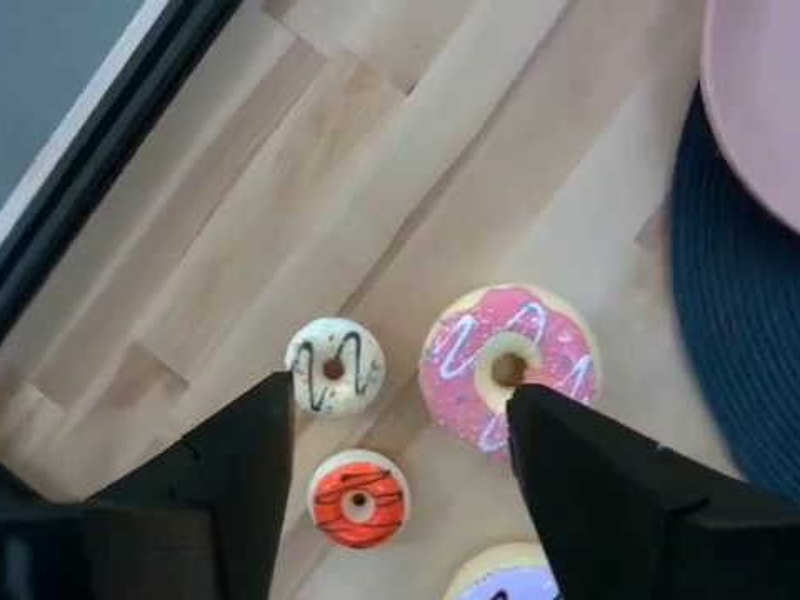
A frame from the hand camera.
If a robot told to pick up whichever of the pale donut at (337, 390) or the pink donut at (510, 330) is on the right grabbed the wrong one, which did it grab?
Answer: The pale donut.
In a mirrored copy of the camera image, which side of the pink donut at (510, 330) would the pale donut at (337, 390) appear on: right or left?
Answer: Right.
